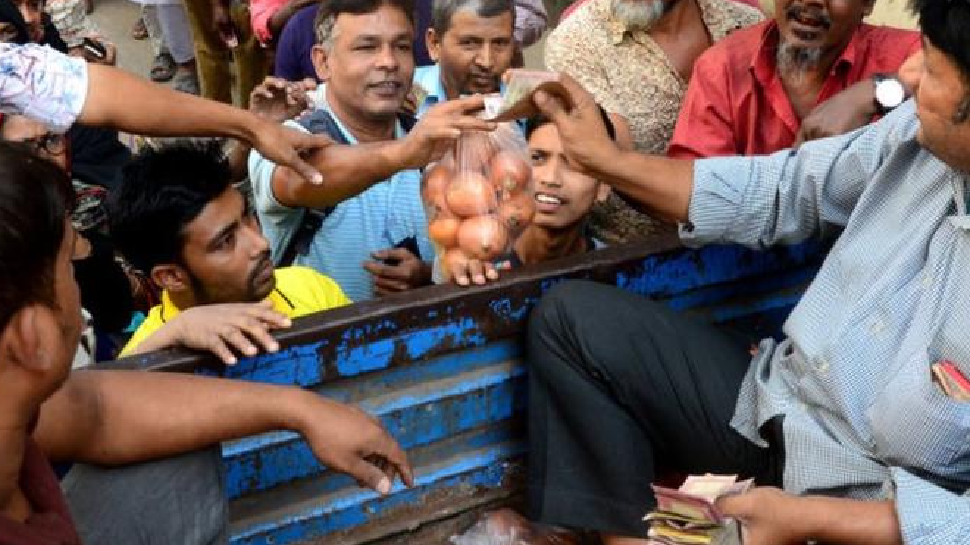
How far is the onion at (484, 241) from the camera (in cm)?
261.1
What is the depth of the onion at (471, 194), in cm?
268.8
